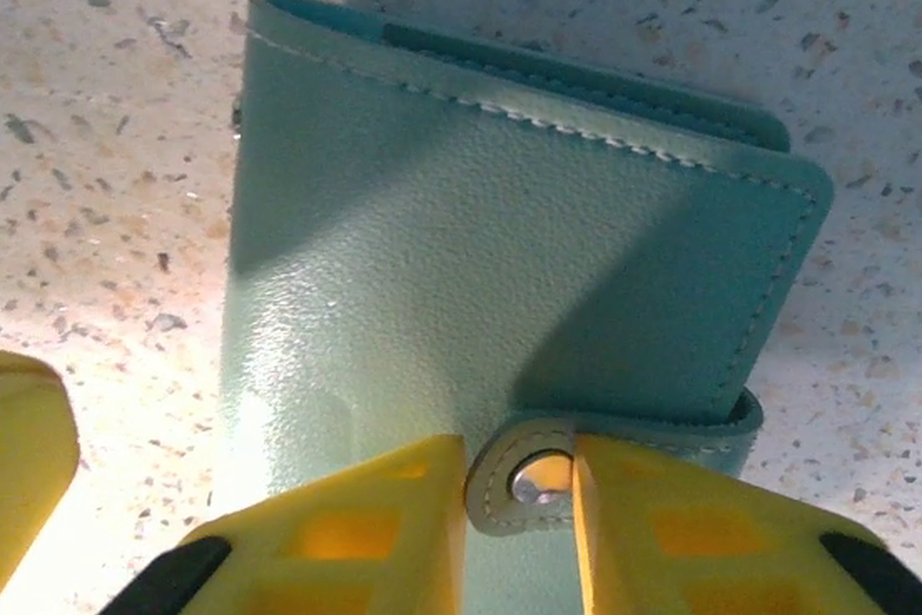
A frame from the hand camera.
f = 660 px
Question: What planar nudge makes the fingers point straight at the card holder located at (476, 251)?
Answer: left 0.6 cm, up 3.3 cm

